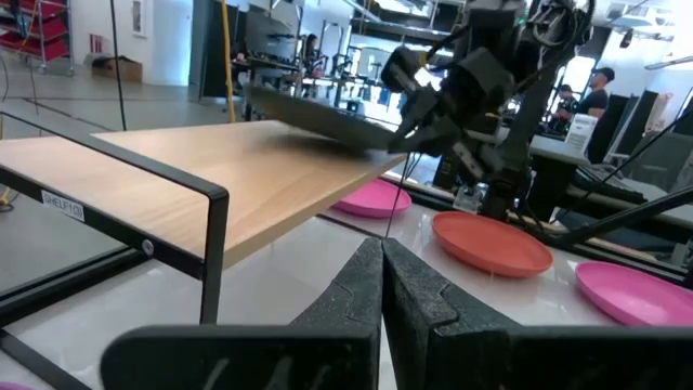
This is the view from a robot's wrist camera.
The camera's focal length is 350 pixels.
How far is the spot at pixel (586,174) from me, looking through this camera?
102.2 cm
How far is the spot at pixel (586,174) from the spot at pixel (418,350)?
117.9 cm
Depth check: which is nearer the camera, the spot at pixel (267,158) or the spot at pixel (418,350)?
the spot at pixel (418,350)
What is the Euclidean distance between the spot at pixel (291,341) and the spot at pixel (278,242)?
47.0 cm
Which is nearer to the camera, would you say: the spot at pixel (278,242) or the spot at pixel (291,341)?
the spot at pixel (291,341)
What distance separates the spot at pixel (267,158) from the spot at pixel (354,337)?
30.4 cm
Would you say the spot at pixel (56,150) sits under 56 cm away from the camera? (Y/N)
Y
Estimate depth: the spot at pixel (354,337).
3.5 cm
